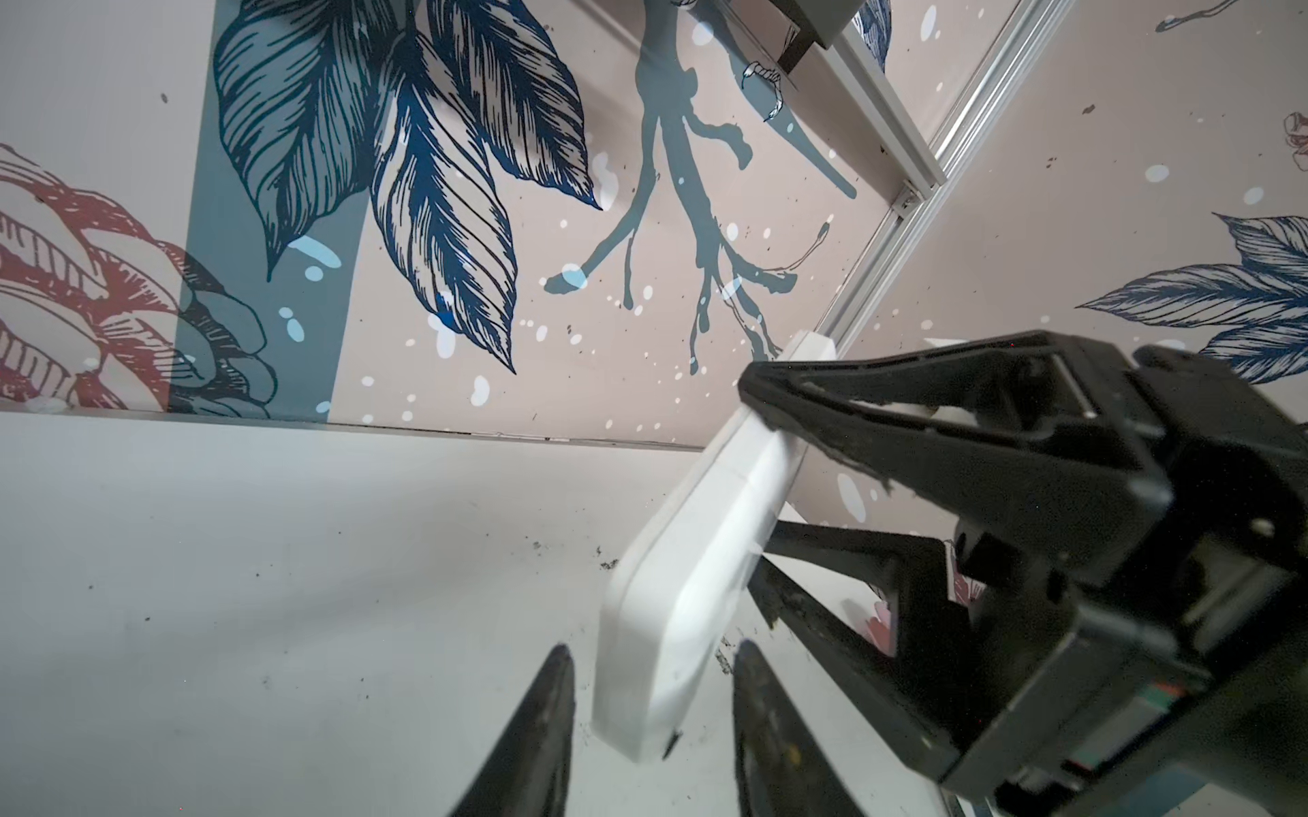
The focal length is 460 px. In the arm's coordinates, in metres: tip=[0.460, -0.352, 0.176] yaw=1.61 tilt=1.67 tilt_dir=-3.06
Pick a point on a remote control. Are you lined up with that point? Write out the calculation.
Remote control: at (680, 565)
Spot straight below the gripper: (647, 664)
Offset right in the picture ~ -0.005 m (measured in the arm's xy plane; from this camera angle, the point appears right of the landing spot)
Offset up in the picture ~ 0.000 m
Picture right, in the arm's axes = (cos(yaw), sin(yaw)) = (cos(1.61), sin(1.61)) = (-0.039, 0.999)
Picture up, in the arm's axes = (-sin(yaw), cos(yaw)) = (-0.999, -0.039)
Move = offset right * picture right + offset up * picture up = -0.005 * (-0.039, 0.999) + 0.000 * (-0.999, -0.039) = (0.000, -0.005) m
New position = tip + move = (0.460, -0.352) + (0.000, -0.005) = (0.460, -0.357) m
Length of the move = sqrt(0.000**2 + (-0.005)**2) = 0.005 m
Lined up (within 0.02 m)? 0.005 < 0.02, so yes
